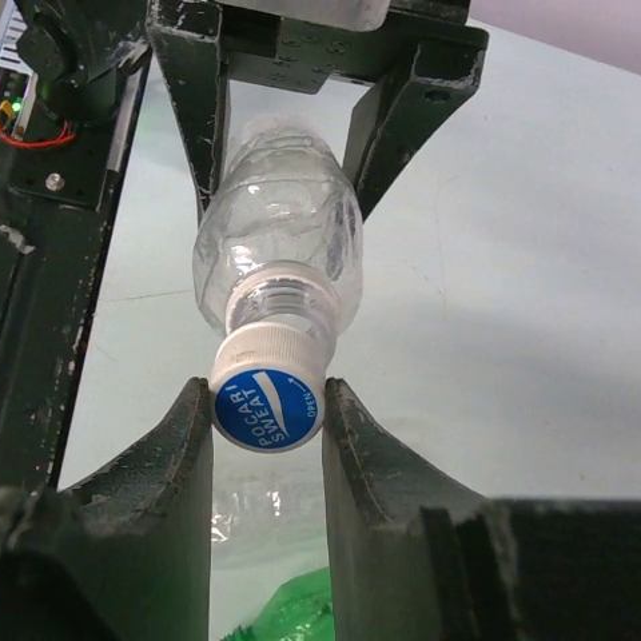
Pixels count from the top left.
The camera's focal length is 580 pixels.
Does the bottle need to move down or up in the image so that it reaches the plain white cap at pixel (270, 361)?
Down
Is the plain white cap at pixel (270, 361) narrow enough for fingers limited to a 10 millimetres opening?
No
